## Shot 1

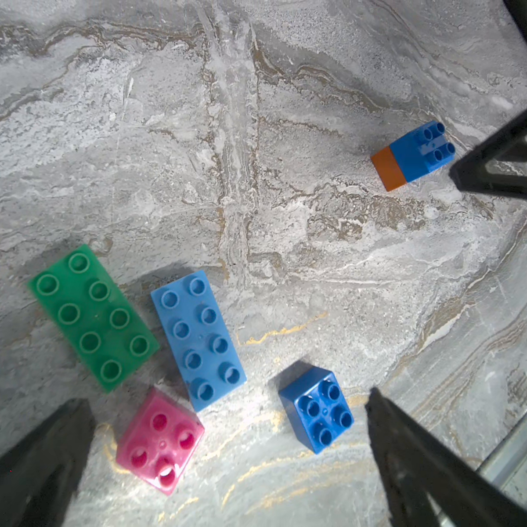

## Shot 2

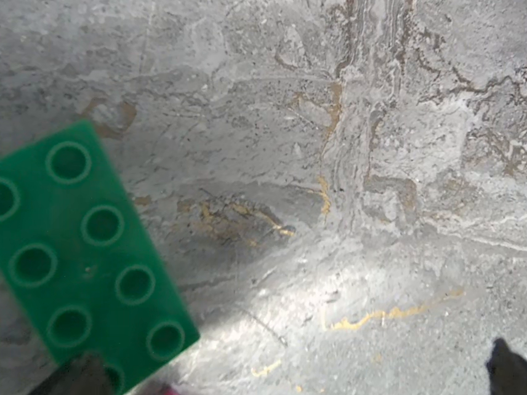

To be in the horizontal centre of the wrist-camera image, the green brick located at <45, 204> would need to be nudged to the right.
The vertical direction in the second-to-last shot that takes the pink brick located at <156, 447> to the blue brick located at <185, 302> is up.
